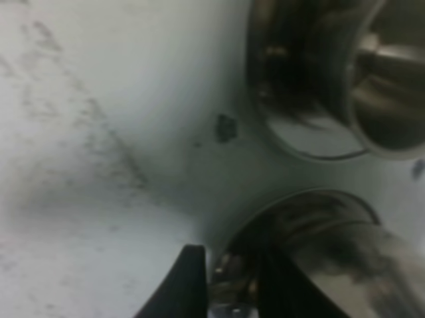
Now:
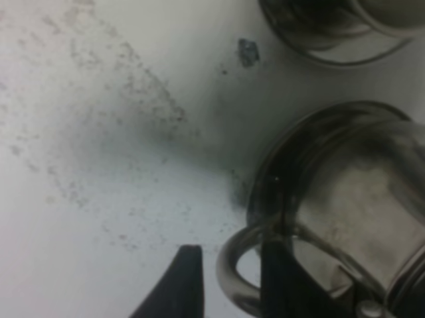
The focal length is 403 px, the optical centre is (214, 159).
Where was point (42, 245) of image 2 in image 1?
out of view
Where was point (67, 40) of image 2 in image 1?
[22, 85]
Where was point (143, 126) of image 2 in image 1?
[94, 190]
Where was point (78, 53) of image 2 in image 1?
[32, 102]
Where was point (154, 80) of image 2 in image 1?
[118, 143]
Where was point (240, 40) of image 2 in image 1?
[220, 116]
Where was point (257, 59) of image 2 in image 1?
[234, 136]
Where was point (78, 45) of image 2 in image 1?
[34, 93]
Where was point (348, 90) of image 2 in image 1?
[316, 179]
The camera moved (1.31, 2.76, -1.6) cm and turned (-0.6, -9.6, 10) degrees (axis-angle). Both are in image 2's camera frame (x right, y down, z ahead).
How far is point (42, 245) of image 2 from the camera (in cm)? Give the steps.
In image 1: out of view, so can't triangulate
Estimated depth ~ 16.9 cm
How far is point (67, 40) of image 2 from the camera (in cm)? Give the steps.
In image 1: (22, 85)
Lens distortion: small
With the camera's turn undone = (22, 85) rotated by (0.6, 9.6, -10) degrees = (89, 112)
Disparity in y = 112 - 40 = 72 px
Pixels from centre = 112 - 159 = -47 px
Depth = (focal length * move down - pixels from centre * move ahead) / disparity = (403 * 2.76 - (-47) * (-1.6)) / 72 = (1112.28 - 75.2) / 72 = 1037.08 / 72 = 14.4 cm
